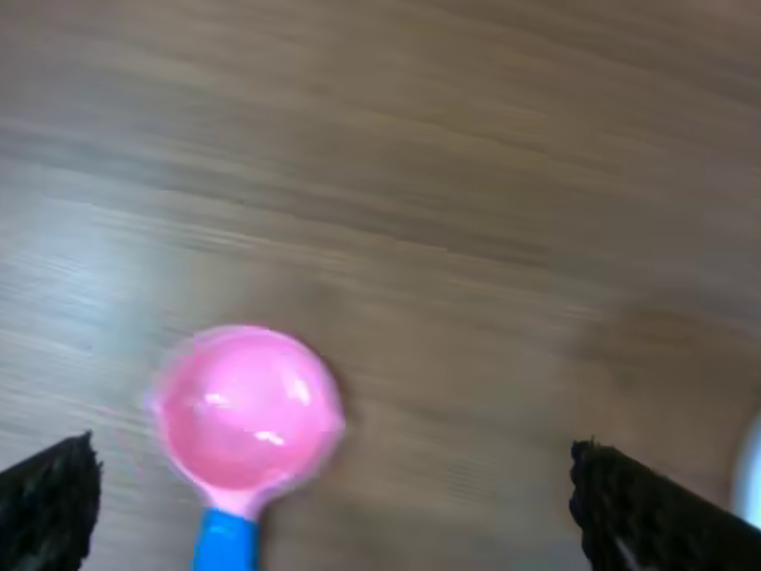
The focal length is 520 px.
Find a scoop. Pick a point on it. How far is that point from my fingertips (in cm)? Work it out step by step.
Where the fingertips would meet: pixel (342, 469), depth: about 9.5 cm
Scoop: pixel (248, 405), depth: about 23.8 cm
Ahead = object depth - fingertip depth = 23.8 - 9.5 = 14.3 cm
Right of the fingertips: about -4.5 cm
Down from the fingertips: about 2.1 cm
Total distance = sqrt(ahead^2 + right^2 + down^2) = sqrt(14.3^2 + (-4.5)^2 + 2.1^2) = 15.1 cm
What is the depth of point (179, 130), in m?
0.27
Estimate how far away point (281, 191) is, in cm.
27.0
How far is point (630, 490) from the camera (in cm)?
8.0
